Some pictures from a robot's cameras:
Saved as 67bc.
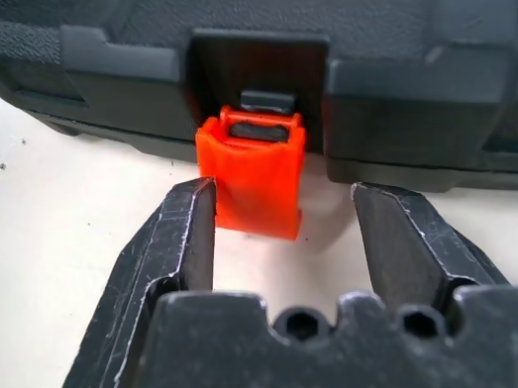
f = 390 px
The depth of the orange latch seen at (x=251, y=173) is 102 mm.
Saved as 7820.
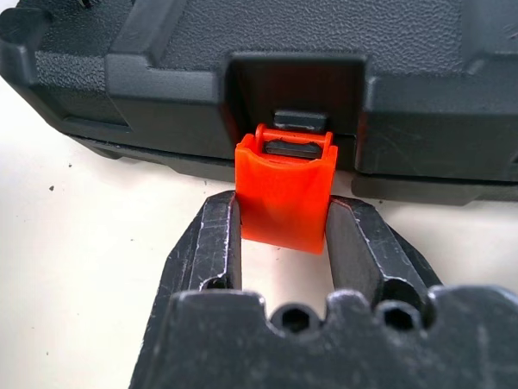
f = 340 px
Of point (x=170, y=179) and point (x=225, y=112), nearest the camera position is point (x=225, y=112).
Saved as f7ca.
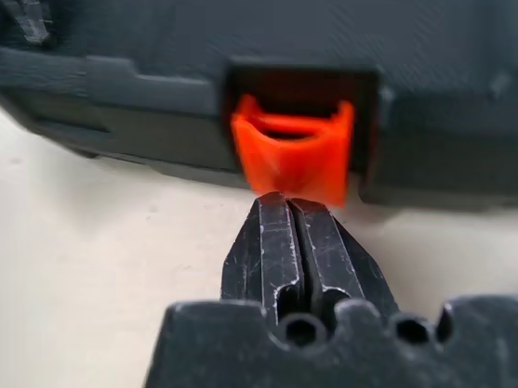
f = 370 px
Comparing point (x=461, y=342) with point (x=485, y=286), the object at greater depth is point (x=485, y=286).
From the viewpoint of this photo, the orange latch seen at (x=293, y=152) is 81 mm away.
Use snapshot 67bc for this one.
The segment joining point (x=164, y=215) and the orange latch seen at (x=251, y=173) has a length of 32 mm.
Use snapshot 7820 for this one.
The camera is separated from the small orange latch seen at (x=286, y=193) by 97 mm.
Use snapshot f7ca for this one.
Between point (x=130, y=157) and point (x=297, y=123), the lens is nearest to point (x=297, y=123).
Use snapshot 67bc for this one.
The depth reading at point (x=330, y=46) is 84 mm.
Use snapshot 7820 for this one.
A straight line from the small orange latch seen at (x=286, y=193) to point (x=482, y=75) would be 54 mm long.
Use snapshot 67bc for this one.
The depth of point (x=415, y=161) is 105 mm.
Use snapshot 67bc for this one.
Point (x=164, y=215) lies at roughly 77 mm from the camera.
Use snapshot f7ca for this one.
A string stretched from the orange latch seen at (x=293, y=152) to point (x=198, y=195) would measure 66 mm.
